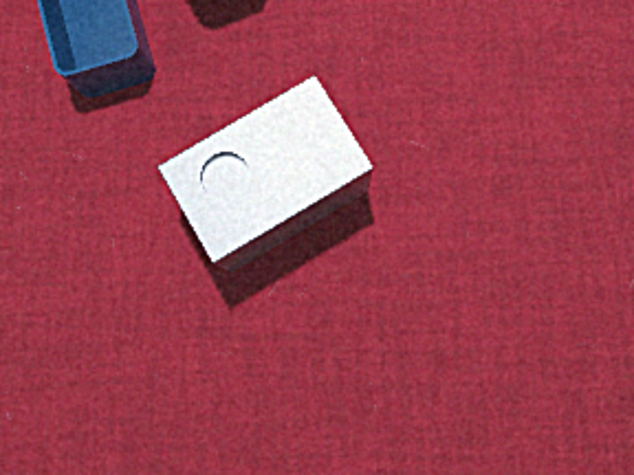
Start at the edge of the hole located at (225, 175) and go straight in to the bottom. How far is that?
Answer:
Roughly 0.005m
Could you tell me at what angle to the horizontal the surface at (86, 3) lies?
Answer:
Roughly 0°
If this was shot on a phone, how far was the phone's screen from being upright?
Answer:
Roughly 83°
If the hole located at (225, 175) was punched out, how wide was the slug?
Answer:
Roughly 0.022m
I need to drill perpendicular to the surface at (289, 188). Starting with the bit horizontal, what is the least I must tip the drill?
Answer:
Roughly 90°
